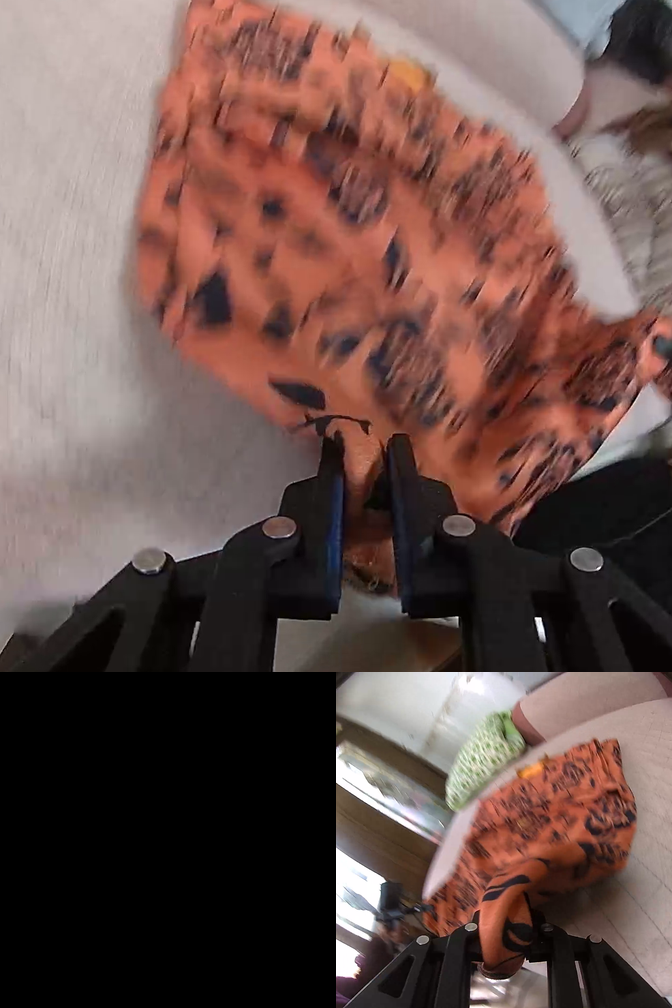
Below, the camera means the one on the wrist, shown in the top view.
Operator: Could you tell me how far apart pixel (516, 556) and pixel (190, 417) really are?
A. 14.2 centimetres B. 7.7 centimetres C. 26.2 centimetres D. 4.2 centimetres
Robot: A
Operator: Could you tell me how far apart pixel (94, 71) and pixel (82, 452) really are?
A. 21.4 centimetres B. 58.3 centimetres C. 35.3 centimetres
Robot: A
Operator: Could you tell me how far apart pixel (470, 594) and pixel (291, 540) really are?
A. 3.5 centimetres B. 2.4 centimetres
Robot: A
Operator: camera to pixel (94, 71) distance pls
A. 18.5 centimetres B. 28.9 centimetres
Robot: A
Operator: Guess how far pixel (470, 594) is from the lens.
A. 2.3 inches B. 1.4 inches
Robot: A
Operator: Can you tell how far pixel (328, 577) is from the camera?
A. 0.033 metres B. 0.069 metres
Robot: B
